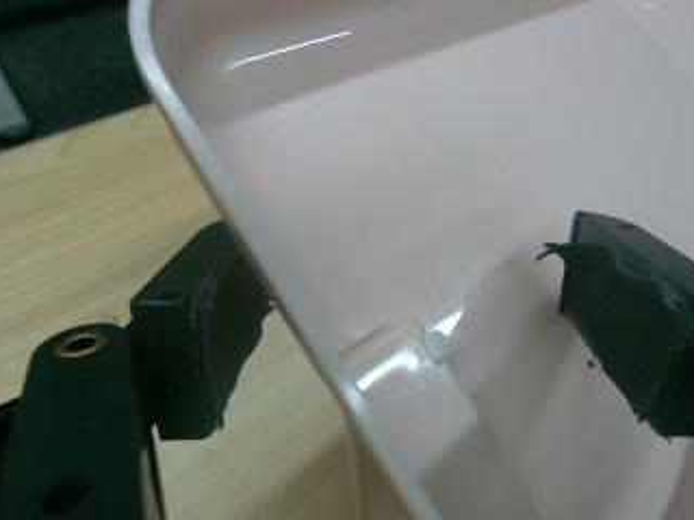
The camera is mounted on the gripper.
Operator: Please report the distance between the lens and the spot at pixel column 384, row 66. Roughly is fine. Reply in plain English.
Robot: Its depth is about 144 millimeters.
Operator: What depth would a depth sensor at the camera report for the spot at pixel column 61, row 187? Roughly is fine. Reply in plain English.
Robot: I'd say 261 millimeters.
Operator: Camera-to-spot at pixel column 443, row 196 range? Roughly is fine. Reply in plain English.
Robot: Around 132 millimeters.
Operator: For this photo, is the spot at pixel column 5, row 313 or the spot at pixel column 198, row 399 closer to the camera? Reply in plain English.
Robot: I'd say the spot at pixel column 198, row 399.
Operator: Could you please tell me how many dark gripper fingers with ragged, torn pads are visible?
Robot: There are two dark gripper fingers with ragged pads visible.
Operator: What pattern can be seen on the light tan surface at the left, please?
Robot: A wood grain pattern.
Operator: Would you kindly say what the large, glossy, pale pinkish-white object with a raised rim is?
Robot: It appears to be a shallow plastic tray or basin.
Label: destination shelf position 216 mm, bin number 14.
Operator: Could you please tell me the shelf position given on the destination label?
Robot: The shelf position on the label is 216 mm.
